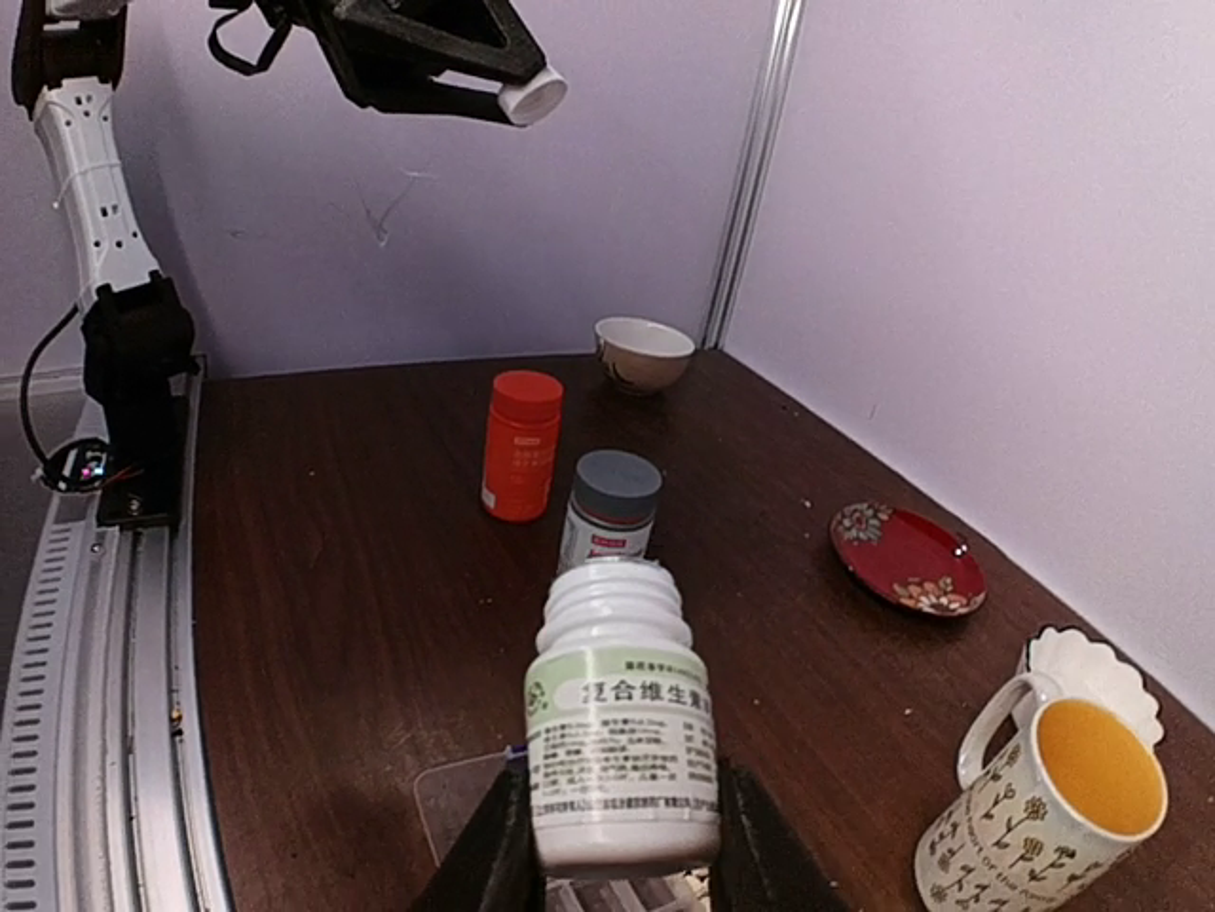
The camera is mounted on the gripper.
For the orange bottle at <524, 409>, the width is 50 mm.
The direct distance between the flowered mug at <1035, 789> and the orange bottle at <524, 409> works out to 381 mm.
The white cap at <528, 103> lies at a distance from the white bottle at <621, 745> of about 222 mm.
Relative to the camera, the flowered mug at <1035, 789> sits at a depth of 209 mm.
